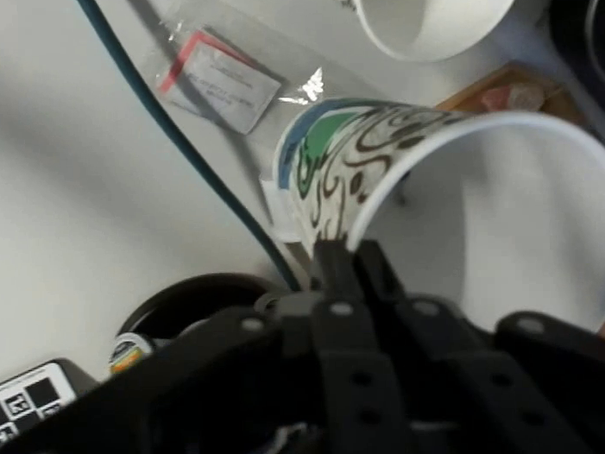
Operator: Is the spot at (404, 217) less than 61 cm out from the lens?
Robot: yes
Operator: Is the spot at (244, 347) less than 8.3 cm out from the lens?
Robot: no
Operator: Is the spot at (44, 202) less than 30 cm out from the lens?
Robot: no
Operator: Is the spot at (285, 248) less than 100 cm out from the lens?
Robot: yes
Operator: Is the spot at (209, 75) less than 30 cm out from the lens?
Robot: no
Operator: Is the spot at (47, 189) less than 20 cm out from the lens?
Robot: no
